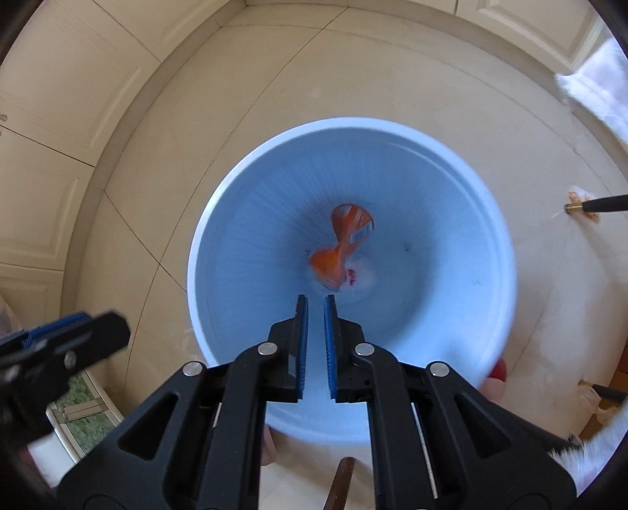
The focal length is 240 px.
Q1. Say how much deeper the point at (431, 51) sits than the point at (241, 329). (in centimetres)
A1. roughly 20.4 cm

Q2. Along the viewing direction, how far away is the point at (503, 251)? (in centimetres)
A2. roughly 11.6 cm

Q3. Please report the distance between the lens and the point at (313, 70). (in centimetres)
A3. roughly 47.7 cm

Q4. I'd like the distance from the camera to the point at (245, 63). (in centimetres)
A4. roughly 53.5 cm

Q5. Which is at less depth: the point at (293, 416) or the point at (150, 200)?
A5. the point at (293, 416)

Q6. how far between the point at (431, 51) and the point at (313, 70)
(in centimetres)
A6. roughly 31.5 cm

